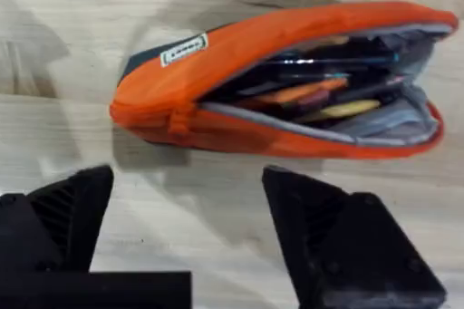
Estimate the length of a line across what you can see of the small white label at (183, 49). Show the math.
Real size ≈ 3.7 cm
Endpoints: (160, 60), (206, 39)
Apparent size = √((206 − 160)² + (60 − 39)²) = 51 px
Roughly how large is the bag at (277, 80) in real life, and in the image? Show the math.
Real size ≈ 21.0 cm
Endpoints: (121, 80), (413, 80)
Apparent size = 413 − 121 = 292 px
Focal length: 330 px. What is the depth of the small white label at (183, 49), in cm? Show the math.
Depth = focal length × real size ÷ apparent size = 330 × 3.7 ÷ 51 = 23.9 cm
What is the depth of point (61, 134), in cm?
30.6
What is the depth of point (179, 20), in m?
0.272
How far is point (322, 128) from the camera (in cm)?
25.9
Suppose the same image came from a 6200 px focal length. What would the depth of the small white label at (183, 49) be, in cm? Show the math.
Depth = focal length × real size ÷ apparent size = 6200 × 3.7 ÷ 51 = 449.8 cm
